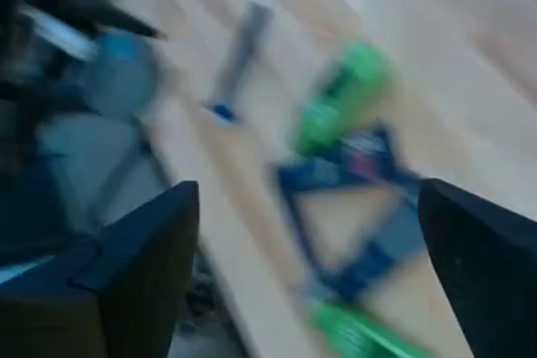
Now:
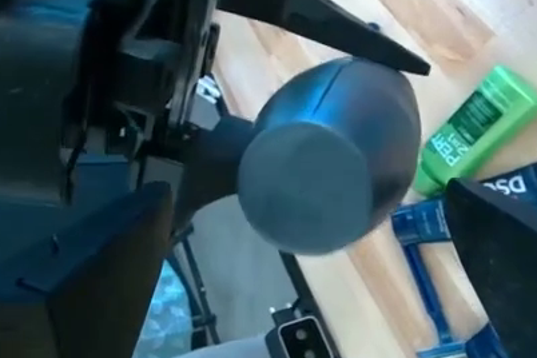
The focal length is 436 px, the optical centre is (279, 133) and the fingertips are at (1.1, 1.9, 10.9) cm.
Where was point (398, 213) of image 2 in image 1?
[283, 169]
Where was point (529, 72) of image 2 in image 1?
[380, 50]
